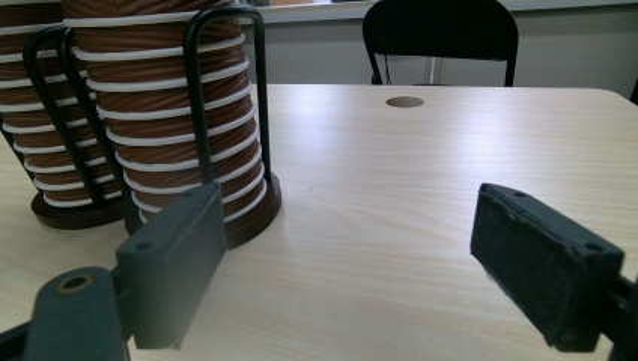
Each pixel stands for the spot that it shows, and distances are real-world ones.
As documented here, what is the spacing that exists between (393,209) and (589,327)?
164 millimetres

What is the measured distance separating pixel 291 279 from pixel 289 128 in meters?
0.231

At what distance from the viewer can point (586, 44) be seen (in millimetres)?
1260

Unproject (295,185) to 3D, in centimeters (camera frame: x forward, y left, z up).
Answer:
(26.9, 1.9, -0.5)

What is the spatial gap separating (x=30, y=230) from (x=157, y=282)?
0.814 feet

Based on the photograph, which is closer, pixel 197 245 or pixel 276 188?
pixel 197 245

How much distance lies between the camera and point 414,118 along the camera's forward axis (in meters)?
0.383

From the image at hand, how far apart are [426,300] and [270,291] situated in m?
0.080

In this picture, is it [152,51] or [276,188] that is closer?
[152,51]

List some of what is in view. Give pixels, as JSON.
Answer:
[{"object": "wire holder", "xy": [226, 83]}]

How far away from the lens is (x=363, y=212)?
229 mm

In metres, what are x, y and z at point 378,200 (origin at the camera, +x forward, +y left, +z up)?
(0.240, -0.044, -0.015)

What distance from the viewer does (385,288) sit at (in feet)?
0.559

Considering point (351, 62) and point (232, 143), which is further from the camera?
point (351, 62)

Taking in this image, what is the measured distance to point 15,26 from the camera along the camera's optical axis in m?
0.183

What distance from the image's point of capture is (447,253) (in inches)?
7.42

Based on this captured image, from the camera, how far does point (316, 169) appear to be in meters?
0.290

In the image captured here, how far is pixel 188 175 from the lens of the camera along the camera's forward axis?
18.3cm
